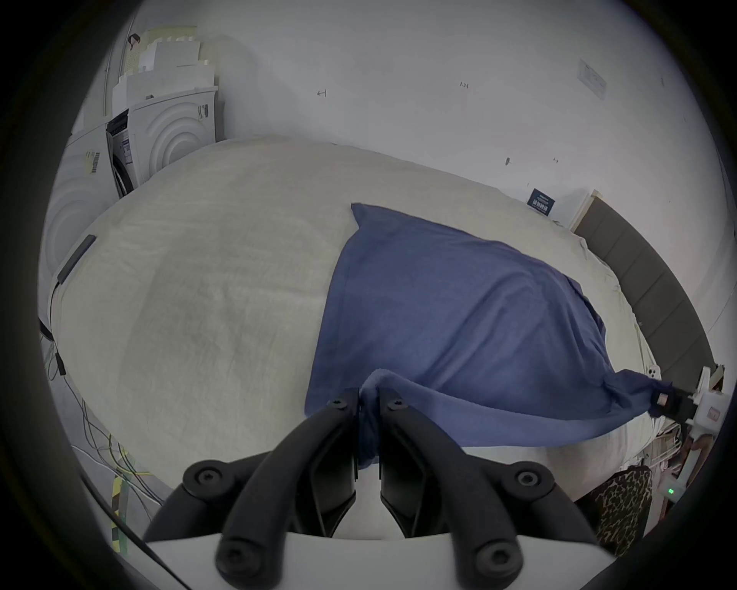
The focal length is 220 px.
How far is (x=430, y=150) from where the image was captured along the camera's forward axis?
0.884m

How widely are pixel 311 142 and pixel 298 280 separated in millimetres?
904

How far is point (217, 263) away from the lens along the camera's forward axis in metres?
0.257

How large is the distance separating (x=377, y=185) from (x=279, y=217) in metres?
0.286

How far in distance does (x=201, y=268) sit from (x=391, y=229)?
31.4cm

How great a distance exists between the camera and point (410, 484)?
6.0 centimetres

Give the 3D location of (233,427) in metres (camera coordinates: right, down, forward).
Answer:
(-0.119, 0.116, 0.145)

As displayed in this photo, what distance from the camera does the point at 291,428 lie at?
6.25 inches

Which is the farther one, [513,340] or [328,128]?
[328,128]

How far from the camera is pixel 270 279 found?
259 millimetres

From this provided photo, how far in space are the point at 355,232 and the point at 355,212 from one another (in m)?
0.068

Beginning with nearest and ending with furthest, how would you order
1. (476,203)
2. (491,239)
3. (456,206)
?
(491,239) < (456,206) < (476,203)

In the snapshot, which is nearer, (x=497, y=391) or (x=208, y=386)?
(x=208, y=386)

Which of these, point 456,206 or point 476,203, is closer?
point 456,206

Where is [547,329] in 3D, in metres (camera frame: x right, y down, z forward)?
(0.315, 0.059, 0.296)

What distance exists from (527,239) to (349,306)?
60.1 centimetres

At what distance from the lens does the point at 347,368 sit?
206 mm

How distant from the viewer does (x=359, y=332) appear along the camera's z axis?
23.6 centimetres

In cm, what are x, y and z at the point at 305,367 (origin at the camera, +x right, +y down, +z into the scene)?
(-6.2, 7.0, 19.9)

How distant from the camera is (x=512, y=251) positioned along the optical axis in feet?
1.410

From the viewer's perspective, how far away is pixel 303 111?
0.807 meters

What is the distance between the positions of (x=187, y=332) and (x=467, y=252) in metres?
0.461

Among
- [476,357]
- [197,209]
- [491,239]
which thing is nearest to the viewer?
[476,357]
